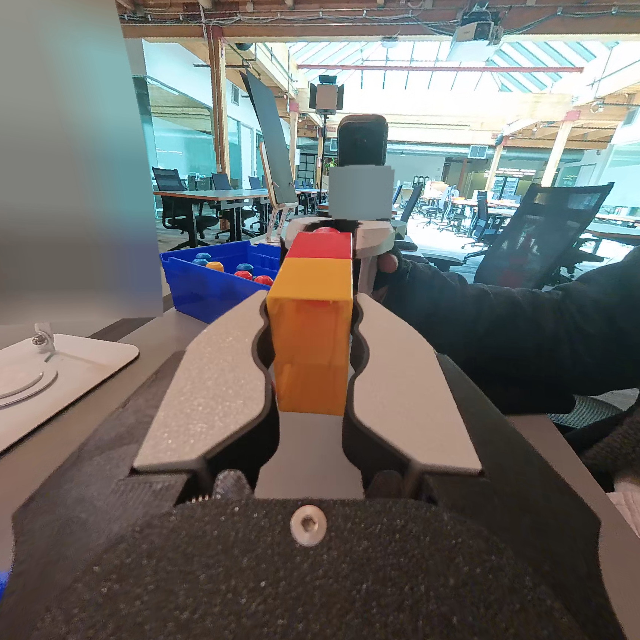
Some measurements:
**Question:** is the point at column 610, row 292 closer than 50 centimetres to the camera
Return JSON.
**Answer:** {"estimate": true}

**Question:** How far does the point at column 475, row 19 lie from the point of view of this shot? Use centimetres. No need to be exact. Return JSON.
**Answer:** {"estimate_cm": 352}

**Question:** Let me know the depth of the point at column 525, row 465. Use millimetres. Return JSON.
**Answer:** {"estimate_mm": 64}

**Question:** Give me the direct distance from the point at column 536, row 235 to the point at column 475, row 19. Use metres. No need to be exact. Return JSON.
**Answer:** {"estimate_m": 4.19}

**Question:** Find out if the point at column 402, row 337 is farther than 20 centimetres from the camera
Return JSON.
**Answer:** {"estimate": false}

